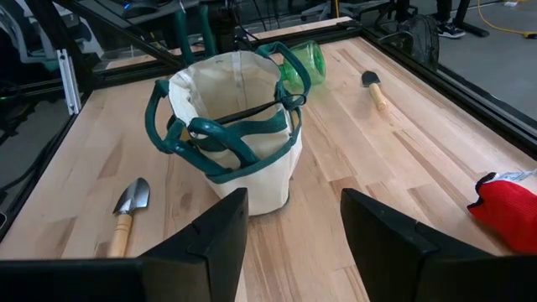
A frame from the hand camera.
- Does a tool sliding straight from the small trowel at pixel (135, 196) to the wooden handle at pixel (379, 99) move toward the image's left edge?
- no
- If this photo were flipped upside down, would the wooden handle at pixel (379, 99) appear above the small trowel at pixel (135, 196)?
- no
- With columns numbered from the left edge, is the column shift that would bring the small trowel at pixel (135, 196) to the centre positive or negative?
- positive
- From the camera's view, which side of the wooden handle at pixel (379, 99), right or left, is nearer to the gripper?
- left
